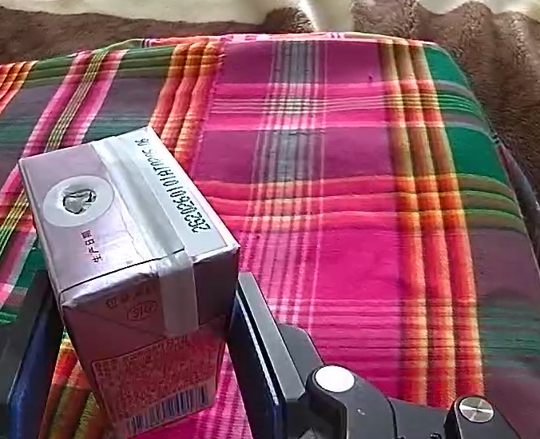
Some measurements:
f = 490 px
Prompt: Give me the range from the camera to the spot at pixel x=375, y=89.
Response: About 262 mm.

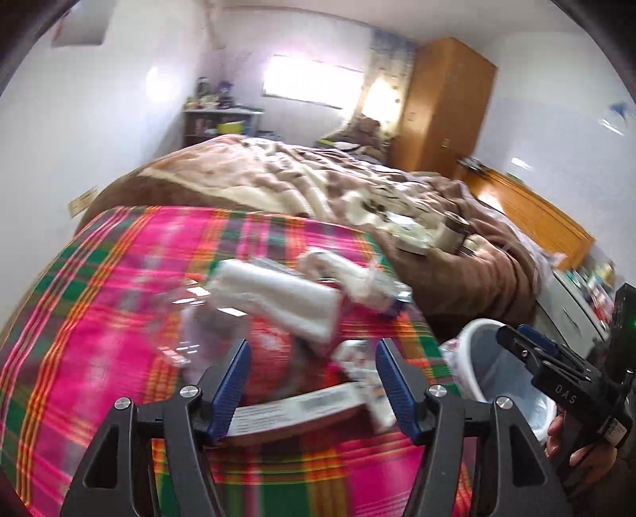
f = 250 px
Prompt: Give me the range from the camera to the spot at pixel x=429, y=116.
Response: About 1546 mm.

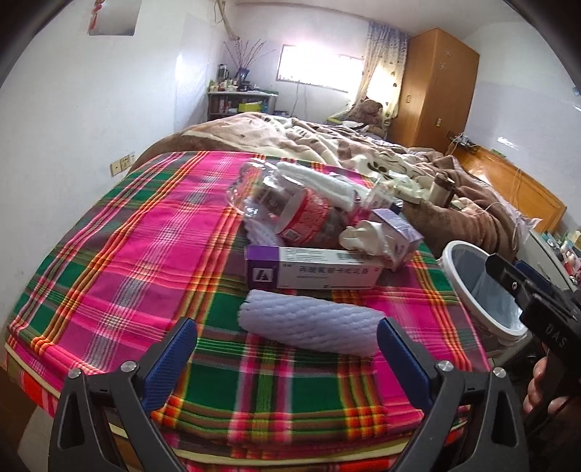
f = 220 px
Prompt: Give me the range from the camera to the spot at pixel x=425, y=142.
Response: About 1638 mm.

